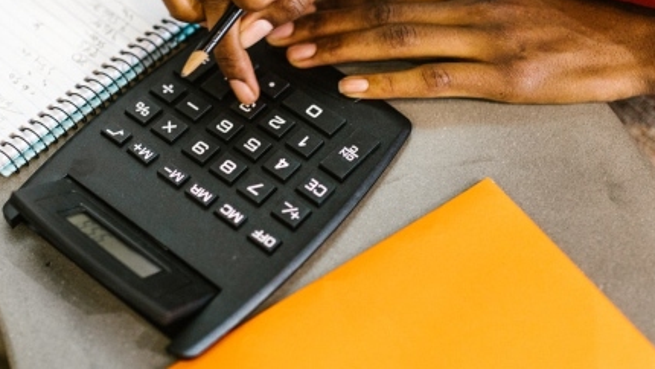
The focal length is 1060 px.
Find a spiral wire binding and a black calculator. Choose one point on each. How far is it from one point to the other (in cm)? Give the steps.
Spiral wire binding: pixel (93, 93), depth ≈ 52.1 cm
Black calculator: pixel (207, 189), depth ≈ 47.8 cm
Difference across the image ≈ 7.3 cm
Depth difference = 52.1 - 47.8 = 4.3 cm
Distance = sqrt(difference across the image^2 + depth difference^2) = sqrt(7.3^2 + 4.3^2) = 8.5 cm
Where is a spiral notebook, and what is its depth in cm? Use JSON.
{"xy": [29, 35], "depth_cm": 55.2}
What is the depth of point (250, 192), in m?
0.475
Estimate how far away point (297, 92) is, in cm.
52.2
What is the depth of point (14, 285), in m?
0.462
